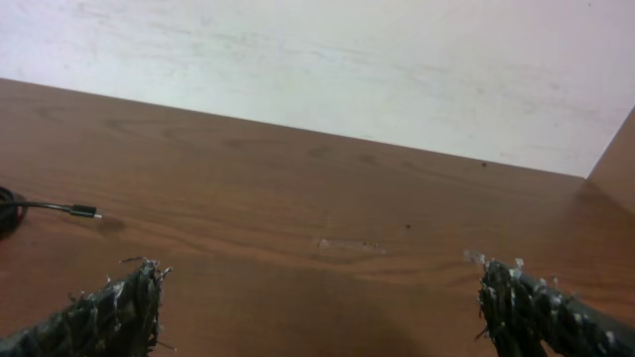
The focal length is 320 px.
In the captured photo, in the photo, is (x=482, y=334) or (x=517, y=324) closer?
(x=517, y=324)

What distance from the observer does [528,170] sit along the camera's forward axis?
621 millimetres

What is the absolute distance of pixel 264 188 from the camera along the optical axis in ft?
1.392

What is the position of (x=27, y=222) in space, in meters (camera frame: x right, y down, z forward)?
(-0.281, 0.045, 0.312)

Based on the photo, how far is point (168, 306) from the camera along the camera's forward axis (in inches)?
10.28

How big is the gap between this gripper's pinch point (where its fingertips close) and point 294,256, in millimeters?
243

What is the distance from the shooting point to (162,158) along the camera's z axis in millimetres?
447

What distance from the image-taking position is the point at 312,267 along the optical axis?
0.323 meters

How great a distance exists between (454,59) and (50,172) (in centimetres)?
60.2

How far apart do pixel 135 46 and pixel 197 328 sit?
1.648 ft

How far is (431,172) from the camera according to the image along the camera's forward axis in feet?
1.792

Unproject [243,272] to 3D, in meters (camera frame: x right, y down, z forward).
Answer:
(-0.067, 0.090, 0.304)

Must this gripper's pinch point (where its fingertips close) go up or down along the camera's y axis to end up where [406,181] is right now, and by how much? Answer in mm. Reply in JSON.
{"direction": "up", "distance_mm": 27}

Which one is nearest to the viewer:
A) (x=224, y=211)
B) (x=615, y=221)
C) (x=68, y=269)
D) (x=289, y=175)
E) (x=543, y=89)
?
(x=68, y=269)

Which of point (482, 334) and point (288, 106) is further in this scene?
point (288, 106)

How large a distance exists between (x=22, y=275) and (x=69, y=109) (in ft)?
1.194

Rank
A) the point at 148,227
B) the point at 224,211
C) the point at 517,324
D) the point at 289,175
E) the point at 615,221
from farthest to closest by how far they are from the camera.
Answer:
the point at 615,221, the point at 289,175, the point at 224,211, the point at 148,227, the point at 517,324

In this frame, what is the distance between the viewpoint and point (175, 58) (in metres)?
0.553

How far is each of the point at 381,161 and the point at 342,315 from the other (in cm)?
31.9

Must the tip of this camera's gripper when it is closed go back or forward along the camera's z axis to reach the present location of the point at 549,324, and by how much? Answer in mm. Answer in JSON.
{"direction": "back", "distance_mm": 29}

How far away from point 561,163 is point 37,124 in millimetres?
896

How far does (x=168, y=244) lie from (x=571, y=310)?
1.058ft

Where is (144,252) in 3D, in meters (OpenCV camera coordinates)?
(-0.162, 0.072, 0.304)

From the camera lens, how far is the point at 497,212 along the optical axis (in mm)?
468

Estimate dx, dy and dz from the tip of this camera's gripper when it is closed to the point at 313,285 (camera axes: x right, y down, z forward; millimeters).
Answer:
(-1, 67, 210)

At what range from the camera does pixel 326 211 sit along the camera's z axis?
1.331ft
